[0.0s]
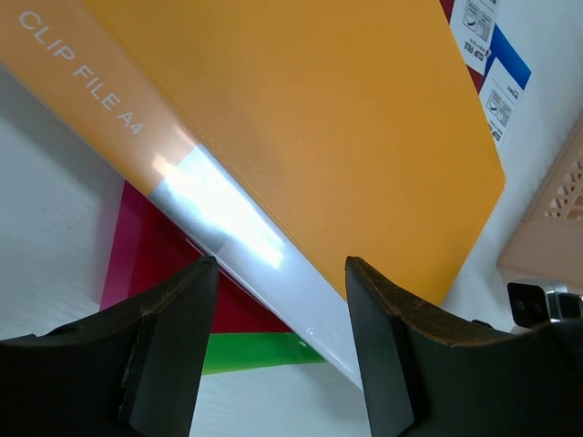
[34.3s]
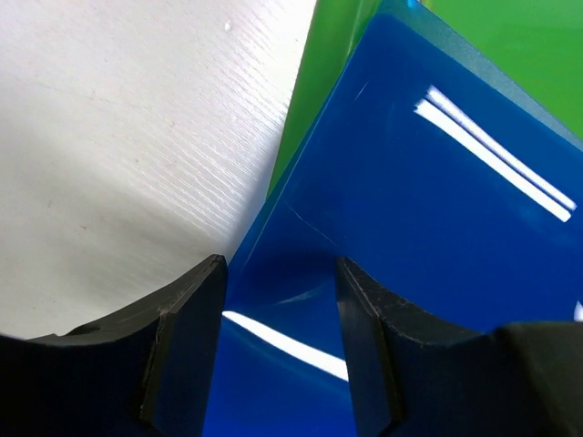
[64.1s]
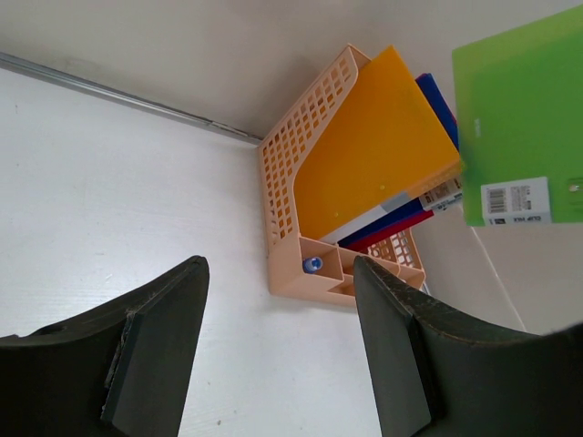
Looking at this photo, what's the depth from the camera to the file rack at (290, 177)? 61.0 centimetres
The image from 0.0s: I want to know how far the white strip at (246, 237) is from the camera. 18.7 centimetres
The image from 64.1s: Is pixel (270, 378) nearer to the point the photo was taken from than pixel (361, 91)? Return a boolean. true
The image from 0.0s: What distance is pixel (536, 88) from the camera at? 39.1 centimetres
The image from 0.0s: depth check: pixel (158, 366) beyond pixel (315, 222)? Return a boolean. false
